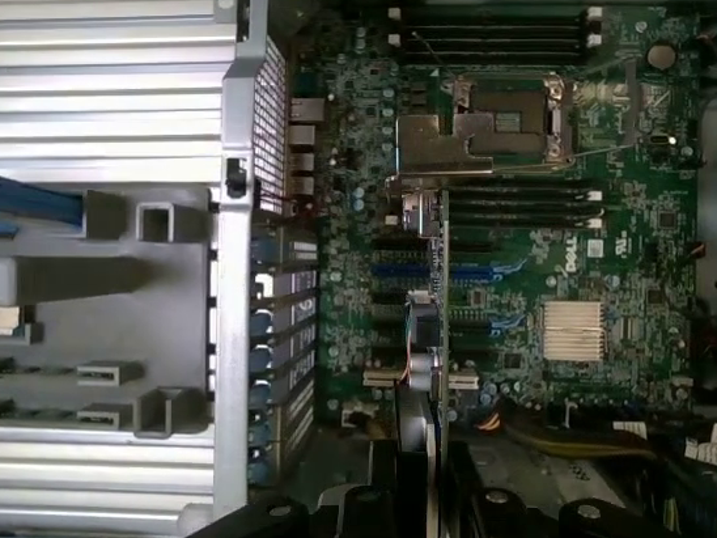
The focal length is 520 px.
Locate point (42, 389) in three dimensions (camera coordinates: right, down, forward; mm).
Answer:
(-267, 102, 444)

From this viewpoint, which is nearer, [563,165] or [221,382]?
[221,382]

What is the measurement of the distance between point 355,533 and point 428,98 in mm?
360

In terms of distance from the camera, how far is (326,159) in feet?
1.318

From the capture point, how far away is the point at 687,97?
374mm

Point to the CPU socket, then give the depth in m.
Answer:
[505,122], 0.387 m

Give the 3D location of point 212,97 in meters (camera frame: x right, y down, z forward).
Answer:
(-0.123, -0.145, 0.436)

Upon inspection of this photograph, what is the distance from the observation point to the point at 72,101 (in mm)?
450

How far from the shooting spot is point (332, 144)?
0.402 metres

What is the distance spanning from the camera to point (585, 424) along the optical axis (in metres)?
0.354

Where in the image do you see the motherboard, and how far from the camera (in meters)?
(577, 240), 0.385 meters

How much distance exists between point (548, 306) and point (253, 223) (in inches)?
9.43

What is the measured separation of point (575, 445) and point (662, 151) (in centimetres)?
22.8

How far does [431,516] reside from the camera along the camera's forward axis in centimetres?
11.9

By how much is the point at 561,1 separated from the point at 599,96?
0.255 ft

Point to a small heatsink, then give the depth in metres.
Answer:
[573,331], 0.383 metres

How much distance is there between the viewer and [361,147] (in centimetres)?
39.9

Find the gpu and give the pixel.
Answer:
(423, 331)

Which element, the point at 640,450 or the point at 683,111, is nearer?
the point at 640,450

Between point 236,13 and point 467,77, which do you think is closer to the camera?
point 236,13

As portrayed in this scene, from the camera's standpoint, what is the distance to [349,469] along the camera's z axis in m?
0.347
